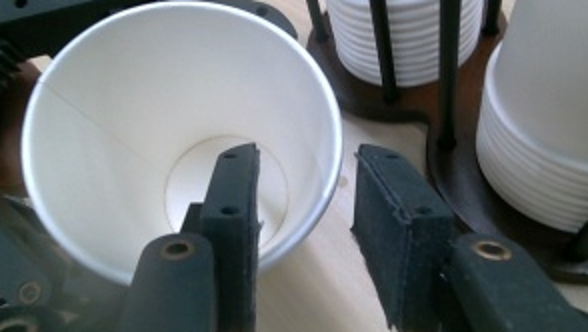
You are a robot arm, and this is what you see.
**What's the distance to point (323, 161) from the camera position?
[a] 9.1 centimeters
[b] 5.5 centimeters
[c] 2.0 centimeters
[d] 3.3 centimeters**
[a] 9.1 centimeters

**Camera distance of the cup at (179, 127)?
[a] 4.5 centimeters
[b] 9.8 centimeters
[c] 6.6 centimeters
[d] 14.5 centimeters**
[d] 14.5 centimeters

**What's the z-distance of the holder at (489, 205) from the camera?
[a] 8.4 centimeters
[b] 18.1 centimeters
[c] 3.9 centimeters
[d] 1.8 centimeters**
[b] 18.1 centimeters

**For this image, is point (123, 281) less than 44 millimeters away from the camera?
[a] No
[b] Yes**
[a] No

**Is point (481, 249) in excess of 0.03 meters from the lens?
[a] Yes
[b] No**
[a] Yes

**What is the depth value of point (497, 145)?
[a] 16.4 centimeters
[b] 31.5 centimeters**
[a] 16.4 centimeters

